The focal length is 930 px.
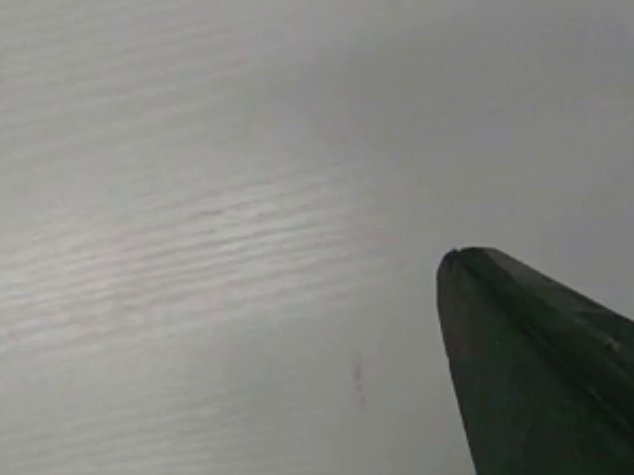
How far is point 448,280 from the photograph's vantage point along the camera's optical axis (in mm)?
152

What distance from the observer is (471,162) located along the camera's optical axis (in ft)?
0.929

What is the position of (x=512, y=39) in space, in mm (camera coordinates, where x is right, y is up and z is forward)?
(58, 60, 286)

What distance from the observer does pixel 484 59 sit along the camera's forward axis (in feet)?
0.937

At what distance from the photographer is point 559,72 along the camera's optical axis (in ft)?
0.930

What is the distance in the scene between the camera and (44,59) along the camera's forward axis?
0.298 m

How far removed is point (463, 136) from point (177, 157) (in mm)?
88

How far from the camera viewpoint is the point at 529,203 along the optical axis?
281 mm

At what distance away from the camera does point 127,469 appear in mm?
283

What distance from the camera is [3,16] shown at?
301 millimetres

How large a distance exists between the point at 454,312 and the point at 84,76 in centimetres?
18.9

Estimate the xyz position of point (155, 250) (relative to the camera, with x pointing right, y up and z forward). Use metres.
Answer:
(-0.051, -0.004, 0.289)

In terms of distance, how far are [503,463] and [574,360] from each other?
1.10 inches

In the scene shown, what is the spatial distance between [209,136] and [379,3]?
0.068 meters

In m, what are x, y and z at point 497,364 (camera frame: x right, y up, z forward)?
(0.023, -0.016, 0.128)

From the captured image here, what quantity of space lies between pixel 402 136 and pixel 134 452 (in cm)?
12.6

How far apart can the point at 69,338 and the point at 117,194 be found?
0.156 feet

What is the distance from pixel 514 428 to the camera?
12.3 centimetres
